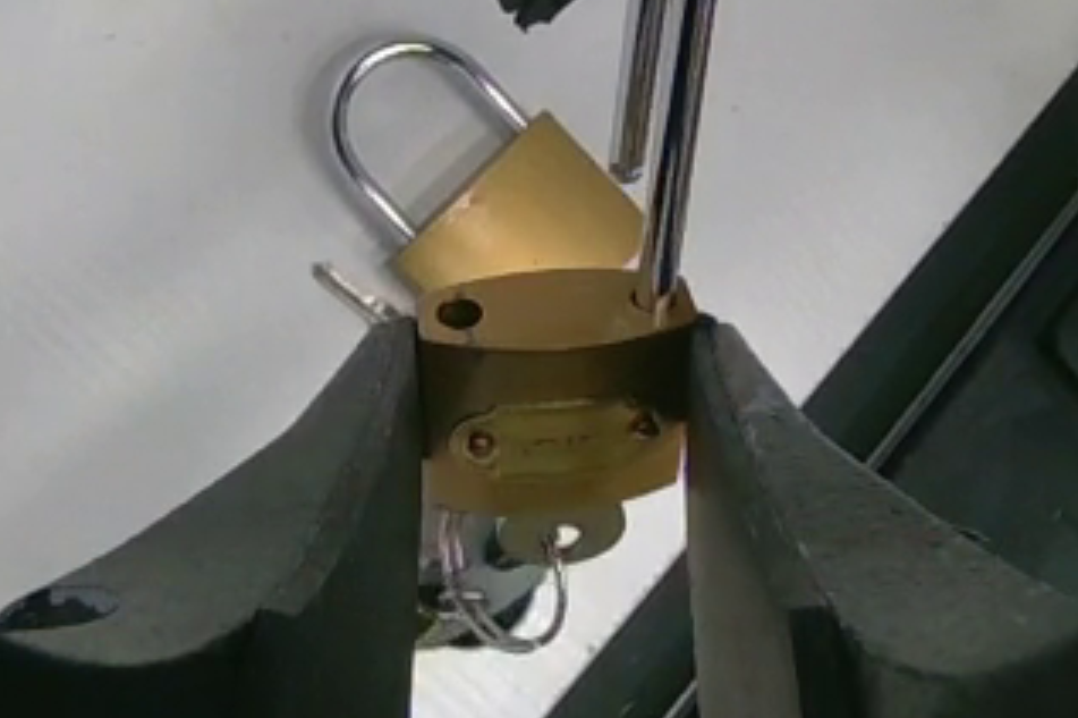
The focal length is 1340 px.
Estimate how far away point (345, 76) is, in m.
0.385
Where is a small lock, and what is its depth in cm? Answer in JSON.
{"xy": [542, 209], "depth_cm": 39.0}
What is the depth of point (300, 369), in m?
0.372
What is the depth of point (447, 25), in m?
0.405
